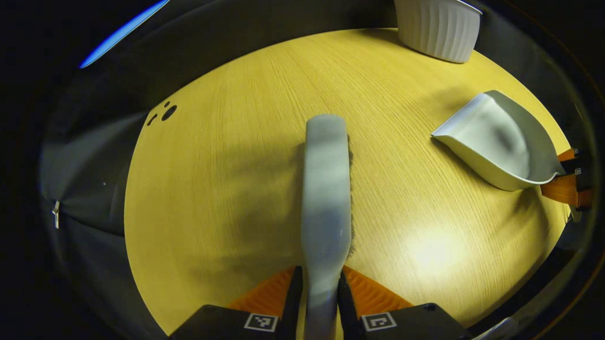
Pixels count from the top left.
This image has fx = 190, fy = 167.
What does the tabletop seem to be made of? It seems to be made of light wood or a wood-look laminate.
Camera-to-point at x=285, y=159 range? 22 cm
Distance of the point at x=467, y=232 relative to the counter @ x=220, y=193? 31 cm
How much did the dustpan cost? I can't tell the dustpan's price from the photo.
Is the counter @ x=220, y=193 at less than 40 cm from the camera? yes
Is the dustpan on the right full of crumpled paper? No, it isn't.
